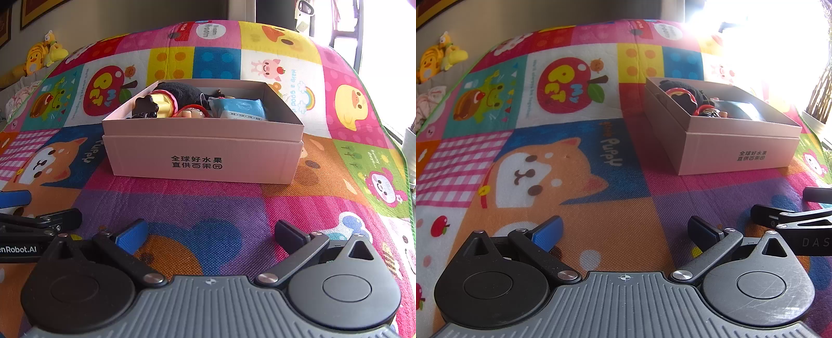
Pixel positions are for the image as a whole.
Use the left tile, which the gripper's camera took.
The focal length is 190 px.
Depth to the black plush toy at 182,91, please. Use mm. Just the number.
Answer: 259
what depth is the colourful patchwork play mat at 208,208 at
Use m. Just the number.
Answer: 0.17
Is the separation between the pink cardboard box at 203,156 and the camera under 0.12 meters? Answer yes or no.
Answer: no
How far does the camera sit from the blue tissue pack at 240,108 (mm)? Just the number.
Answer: 222
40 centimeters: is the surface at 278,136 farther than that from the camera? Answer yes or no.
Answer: no
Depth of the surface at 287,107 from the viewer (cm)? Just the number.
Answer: 20
